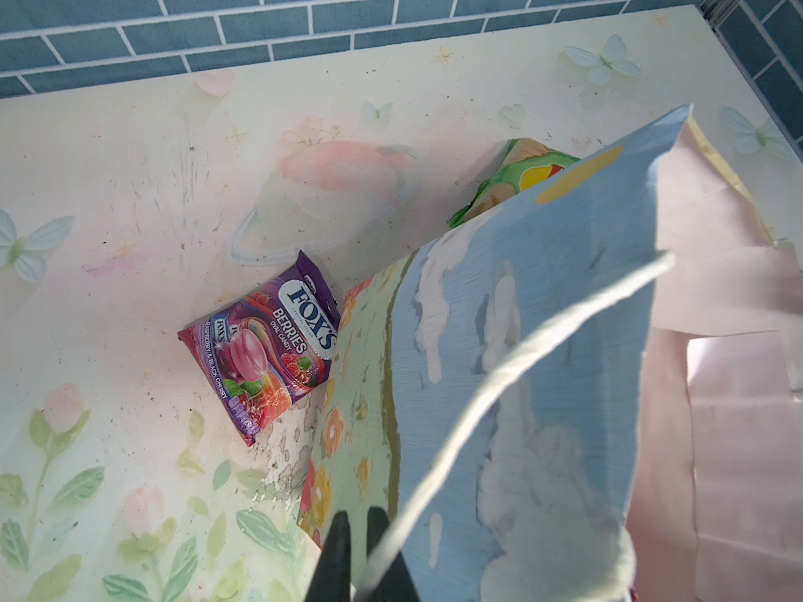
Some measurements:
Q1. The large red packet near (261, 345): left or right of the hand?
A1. left

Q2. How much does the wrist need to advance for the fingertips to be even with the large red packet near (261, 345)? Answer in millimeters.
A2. 232

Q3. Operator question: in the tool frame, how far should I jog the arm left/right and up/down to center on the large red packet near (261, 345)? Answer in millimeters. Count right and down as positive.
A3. -98, 86

